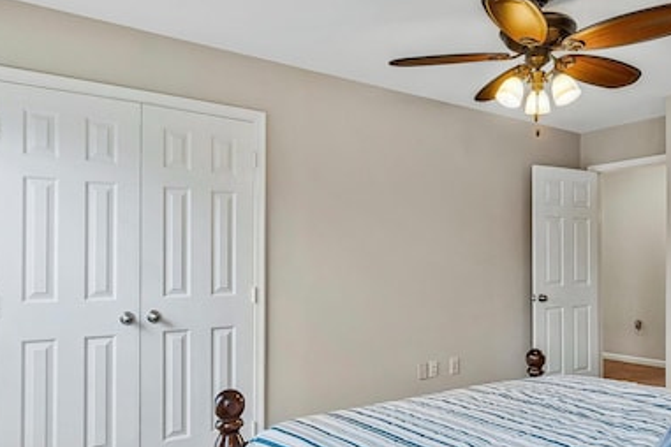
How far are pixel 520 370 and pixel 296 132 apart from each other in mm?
2594

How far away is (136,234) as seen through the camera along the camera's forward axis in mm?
3101

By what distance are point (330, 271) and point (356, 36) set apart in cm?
143

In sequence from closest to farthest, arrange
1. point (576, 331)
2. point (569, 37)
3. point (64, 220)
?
point (569, 37), point (64, 220), point (576, 331)

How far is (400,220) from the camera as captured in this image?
13.0ft

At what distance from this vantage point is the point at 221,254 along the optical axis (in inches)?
131

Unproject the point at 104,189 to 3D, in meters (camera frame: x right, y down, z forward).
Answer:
(-1.14, -0.16, 3.05)

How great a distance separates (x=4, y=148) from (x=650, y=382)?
555 centimetres

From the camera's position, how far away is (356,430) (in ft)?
5.54

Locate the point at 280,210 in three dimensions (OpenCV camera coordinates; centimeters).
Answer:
(-32, -7, 354)

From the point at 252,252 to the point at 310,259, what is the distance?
388 mm

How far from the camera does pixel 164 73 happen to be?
3293 mm

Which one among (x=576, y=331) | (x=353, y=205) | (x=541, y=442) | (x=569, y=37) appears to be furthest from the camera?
(x=576, y=331)

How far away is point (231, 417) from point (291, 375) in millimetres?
1730

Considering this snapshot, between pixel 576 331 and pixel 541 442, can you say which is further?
pixel 576 331

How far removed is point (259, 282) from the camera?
3412mm

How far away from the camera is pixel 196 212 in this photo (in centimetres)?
328

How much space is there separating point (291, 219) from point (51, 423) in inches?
64.6

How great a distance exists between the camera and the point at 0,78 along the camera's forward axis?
9.50 feet

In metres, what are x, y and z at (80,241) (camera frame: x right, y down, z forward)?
(-1.23, 0.11, 2.98)

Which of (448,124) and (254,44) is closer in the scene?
(254,44)

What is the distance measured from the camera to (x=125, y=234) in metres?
3.07

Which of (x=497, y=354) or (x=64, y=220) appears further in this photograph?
(x=497, y=354)
